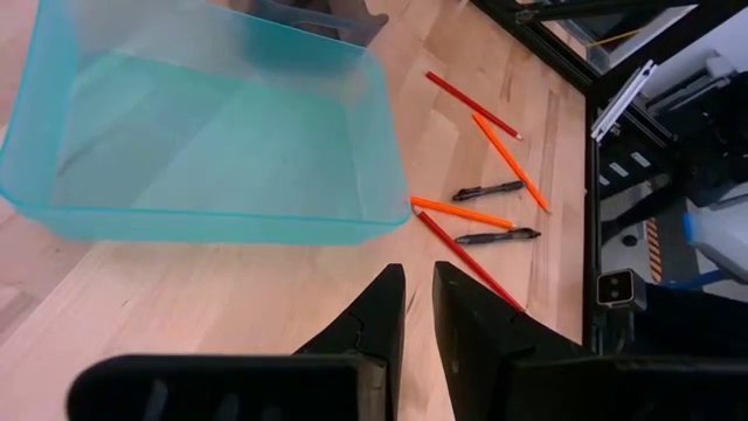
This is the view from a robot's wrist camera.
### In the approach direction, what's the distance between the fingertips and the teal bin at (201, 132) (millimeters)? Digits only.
234

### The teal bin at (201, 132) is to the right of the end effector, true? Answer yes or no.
no

